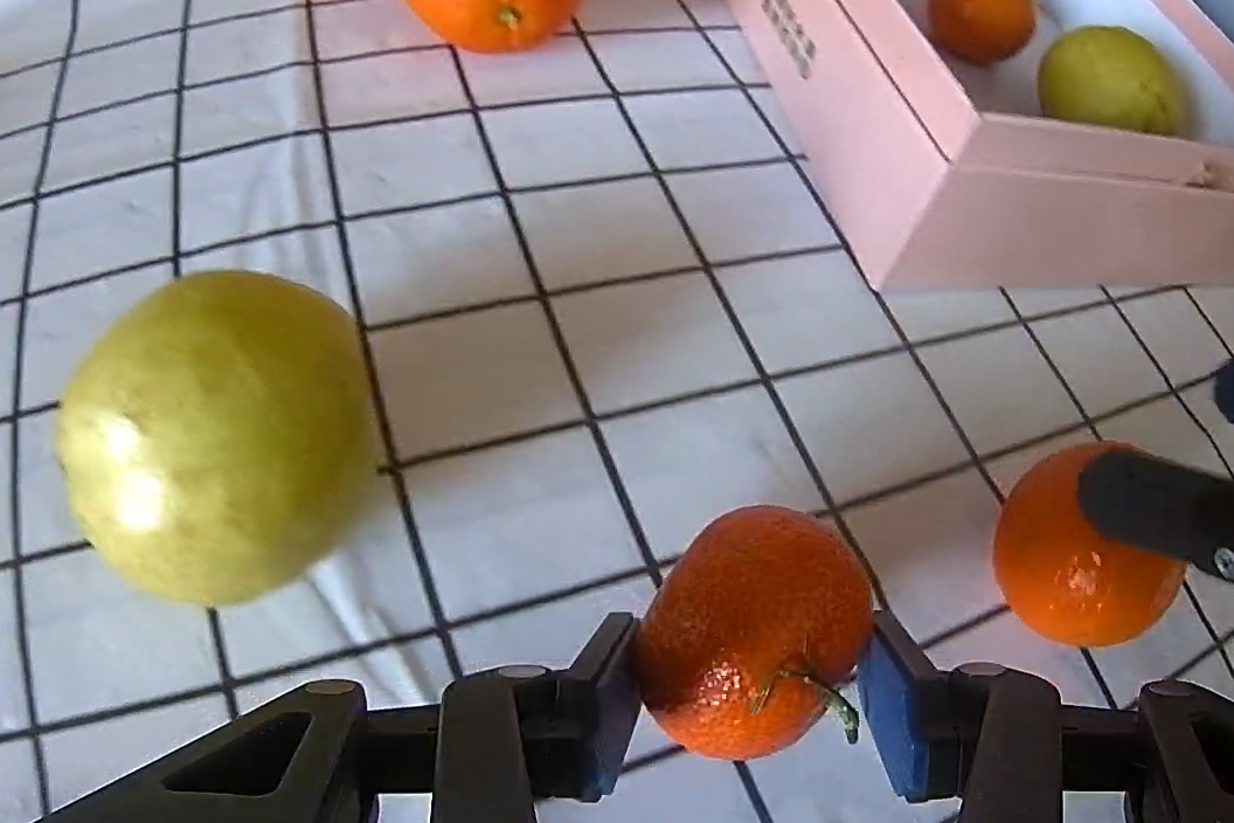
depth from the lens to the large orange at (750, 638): 12.1 centimetres
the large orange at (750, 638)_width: 3.0 centimetres
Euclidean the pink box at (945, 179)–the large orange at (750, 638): 14.3 centimetres
